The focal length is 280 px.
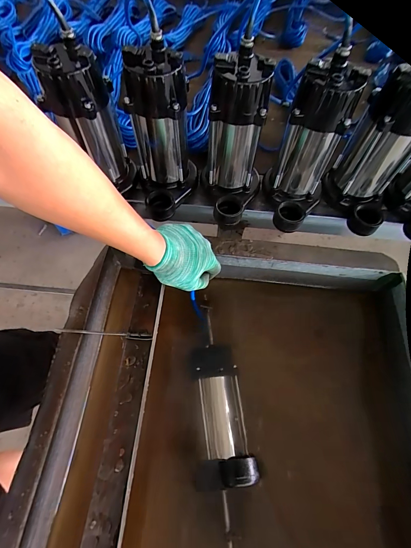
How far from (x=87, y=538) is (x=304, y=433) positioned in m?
0.399

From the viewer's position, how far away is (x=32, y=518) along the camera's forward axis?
1.116 feet

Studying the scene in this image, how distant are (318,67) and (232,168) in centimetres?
20.7

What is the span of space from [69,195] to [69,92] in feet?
0.783

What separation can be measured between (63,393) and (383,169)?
650 mm

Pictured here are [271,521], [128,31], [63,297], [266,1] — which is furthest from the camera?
[63,297]

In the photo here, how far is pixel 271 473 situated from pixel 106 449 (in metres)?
0.338

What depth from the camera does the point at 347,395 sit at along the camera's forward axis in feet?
1.743

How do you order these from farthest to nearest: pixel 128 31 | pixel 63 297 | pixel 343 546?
pixel 63 297, pixel 128 31, pixel 343 546

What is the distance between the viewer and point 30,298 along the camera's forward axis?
1323 mm

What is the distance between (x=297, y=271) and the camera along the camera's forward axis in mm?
546

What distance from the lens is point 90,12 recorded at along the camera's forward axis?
0.903 m

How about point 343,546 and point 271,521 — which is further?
point 271,521

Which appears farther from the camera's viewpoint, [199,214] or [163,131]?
[199,214]

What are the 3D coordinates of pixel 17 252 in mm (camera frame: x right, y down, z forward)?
(-1003, -117, 1469)

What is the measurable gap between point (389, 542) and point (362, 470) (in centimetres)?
9.1

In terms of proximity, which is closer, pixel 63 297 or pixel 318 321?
pixel 318 321

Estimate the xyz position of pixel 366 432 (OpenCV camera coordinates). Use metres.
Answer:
(0.292, 0.287, 0.500)

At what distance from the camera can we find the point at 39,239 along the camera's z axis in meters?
1.497

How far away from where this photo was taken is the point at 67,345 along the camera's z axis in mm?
429

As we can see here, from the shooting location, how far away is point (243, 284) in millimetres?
612

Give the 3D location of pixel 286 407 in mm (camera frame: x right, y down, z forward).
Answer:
(167, 275, 568)

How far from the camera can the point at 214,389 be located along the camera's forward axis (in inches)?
20.54
